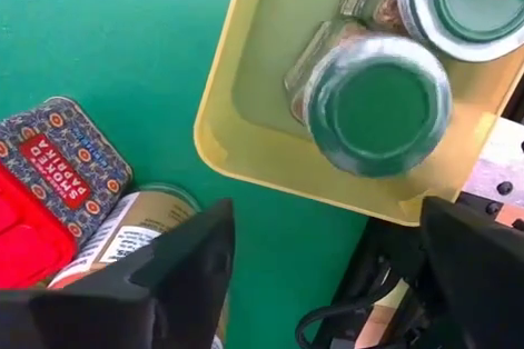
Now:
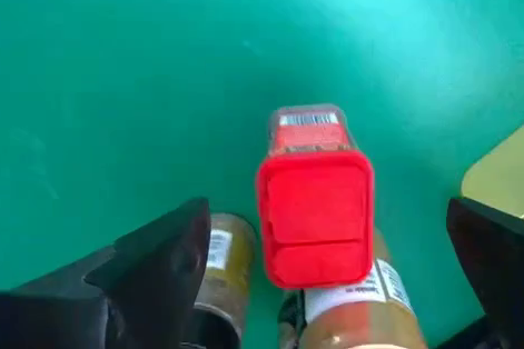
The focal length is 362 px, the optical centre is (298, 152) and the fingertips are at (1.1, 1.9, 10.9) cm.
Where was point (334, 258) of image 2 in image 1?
[7, 251]
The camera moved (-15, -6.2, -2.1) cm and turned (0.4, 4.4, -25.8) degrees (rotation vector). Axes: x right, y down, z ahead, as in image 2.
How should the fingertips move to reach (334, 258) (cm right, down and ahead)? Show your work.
Same point in image 1: (7, 251)
Lens distortion: small
Corrected for the turn = (7, 251) rotated by (-0.4, -4.4, 25.8) degrees = (-58, 108)
Disparity in x = -58 - 334 = -392 px
Pixels from centre = -58 - 298 = -356 px
Depth = (focal length * move right - pixels from centre * move ahead) / disparity = (362 * (-15) - (-356) * (-2.1)) / (-392) = (-5430 - 747.6) / (-392) = -6177.6 / (-392) = 15.8 cm
Right of the camera = (x - centre x) * depth / focal length = (334 - 298) * 15.8 / 362 = 1.6 cm
Down from the camera = (y - centre y) * depth / focal length = (258 - 152) * 15.8 / 362 = 4.6 cm
Offset = (right, down, depth) - fingertips = (1.6, 4.6, 15.8) - (1.1, 1.9, 10.9) = (0.5, 2.7, 4.9) cm
Between the fingers? no
